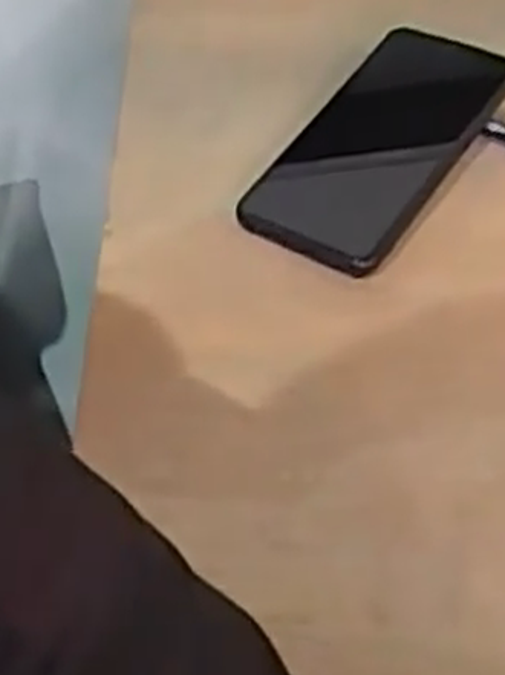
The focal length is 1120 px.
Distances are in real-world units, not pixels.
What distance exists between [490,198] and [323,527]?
20.8 centimetres

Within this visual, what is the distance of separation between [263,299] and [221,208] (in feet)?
0.19

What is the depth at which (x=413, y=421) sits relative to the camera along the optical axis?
0.46 meters

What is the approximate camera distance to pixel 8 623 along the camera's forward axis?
9.25 inches

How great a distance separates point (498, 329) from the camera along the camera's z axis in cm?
49.4

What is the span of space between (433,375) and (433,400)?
1.3cm

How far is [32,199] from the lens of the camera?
89.6 cm

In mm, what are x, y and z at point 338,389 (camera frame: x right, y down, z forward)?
(36, 21, 474)

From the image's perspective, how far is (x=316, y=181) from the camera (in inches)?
32.82

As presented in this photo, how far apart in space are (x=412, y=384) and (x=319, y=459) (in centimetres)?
5.5

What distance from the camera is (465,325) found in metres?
0.50

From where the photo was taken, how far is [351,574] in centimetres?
42.1

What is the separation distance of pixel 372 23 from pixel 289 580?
358 mm

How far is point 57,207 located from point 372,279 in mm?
442

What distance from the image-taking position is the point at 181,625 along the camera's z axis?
0.854ft

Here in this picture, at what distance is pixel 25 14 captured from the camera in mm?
762

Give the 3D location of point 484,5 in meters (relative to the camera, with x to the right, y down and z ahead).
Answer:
(0.141, -0.202, 0.669)

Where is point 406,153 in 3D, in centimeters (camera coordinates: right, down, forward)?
(11.5, -13.8, 83.2)
